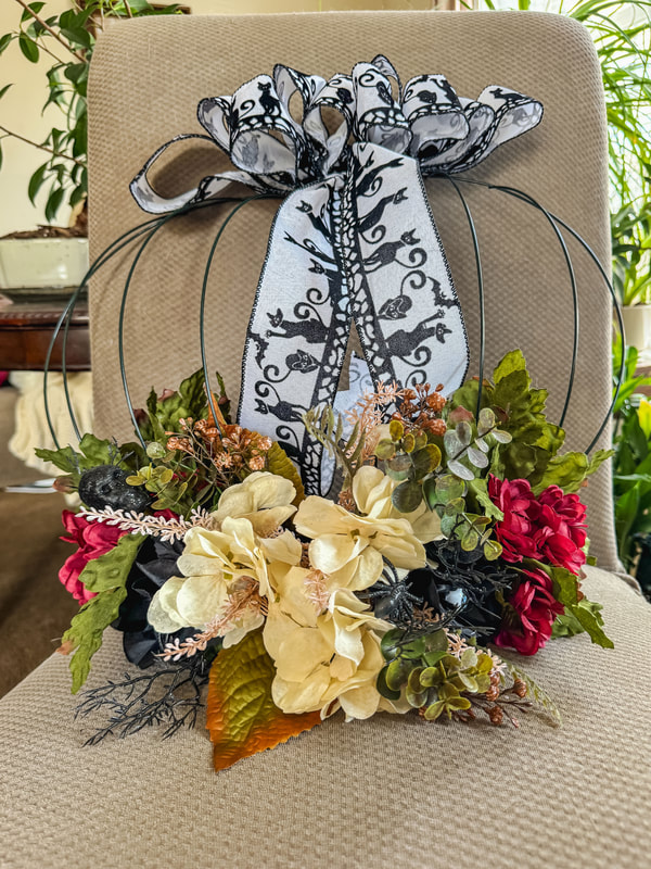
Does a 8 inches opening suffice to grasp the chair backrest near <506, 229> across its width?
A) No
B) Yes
A
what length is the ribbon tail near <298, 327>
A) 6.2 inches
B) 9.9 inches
B
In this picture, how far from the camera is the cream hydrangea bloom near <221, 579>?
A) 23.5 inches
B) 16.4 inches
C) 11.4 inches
A
